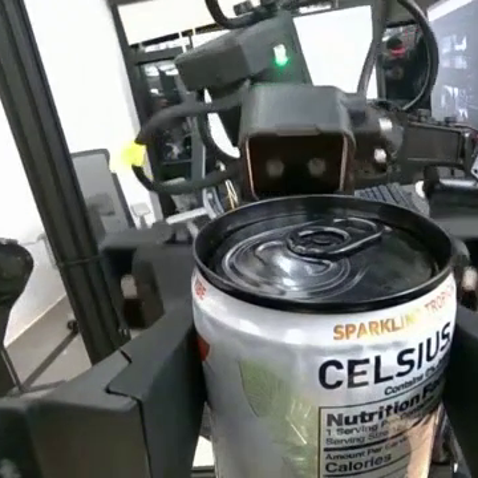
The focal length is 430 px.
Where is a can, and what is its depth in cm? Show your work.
Location: (325, 294)
Edge pixels: (198, 336), (452, 336)
Size in the image = 452 - 198 = 254 px
Actual size ≈ 4.7 cm
Depth = focal length × actual size / size in the image = 430 × 4.7 / 254 = 8.0 cm
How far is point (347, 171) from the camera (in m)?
0.194
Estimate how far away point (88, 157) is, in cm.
290.9
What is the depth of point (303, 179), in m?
0.194
